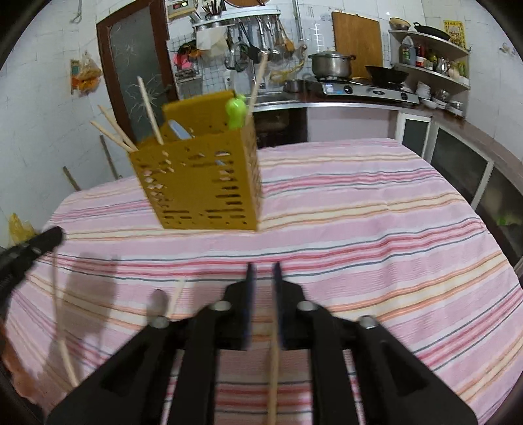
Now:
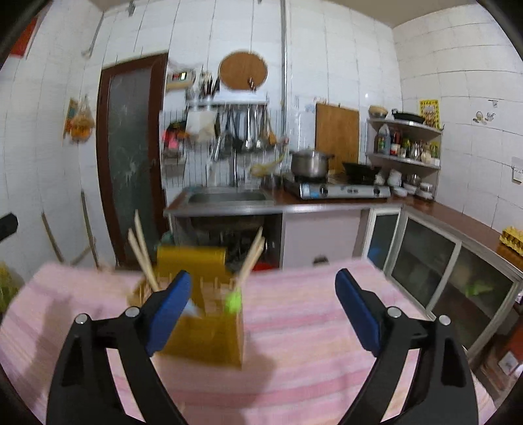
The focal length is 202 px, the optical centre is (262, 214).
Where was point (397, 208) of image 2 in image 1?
[427, 117]
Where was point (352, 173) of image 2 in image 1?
[377, 77]
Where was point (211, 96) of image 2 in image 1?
[218, 16]
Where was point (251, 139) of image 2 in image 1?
[267, 48]
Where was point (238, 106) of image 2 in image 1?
[248, 18]
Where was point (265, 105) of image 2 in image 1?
[276, 14]
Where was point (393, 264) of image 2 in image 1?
hidden
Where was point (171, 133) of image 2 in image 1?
[183, 55]
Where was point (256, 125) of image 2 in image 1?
[270, 34]
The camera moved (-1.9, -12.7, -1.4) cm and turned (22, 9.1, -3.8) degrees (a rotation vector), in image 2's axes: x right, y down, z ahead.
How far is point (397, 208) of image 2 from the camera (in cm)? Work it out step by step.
Same point in image 1: (427, 117)
Lens distortion: too large to triangulate
Estimated depth ≈ 119.2 cm
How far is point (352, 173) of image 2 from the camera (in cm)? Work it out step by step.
Same point in image 1: (377, 77)
Lens distortion: too large to triangulate
Estimated depth ≈ 131.6 cm
